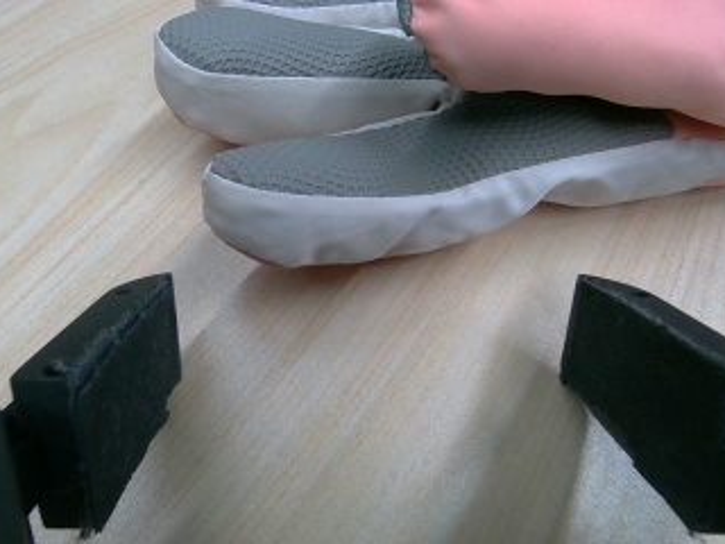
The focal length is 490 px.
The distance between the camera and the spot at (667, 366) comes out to 7.0 centimetres.
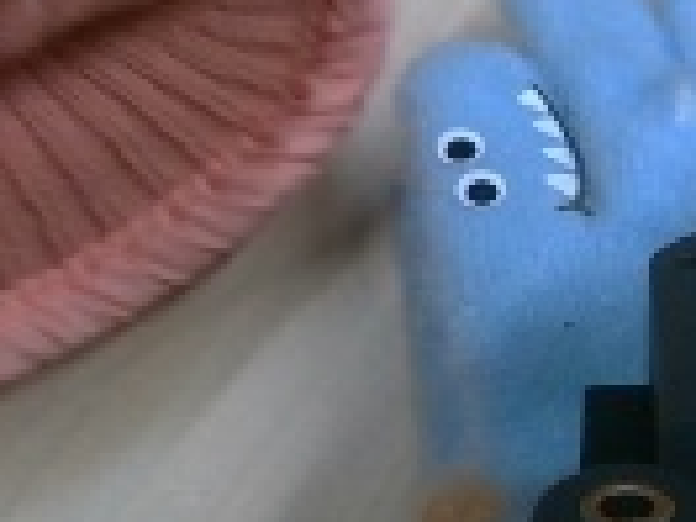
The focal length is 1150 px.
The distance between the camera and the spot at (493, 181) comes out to 12.9 centimetres.
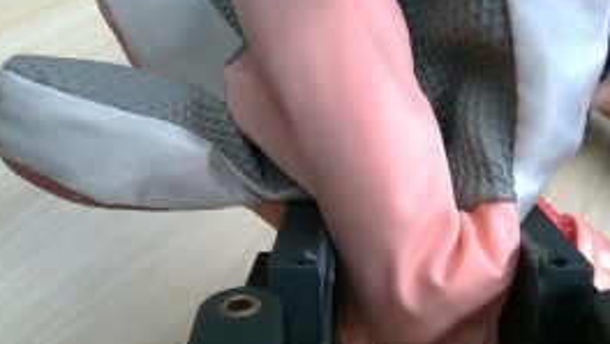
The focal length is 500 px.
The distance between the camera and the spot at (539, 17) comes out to 7.1 centimetres.
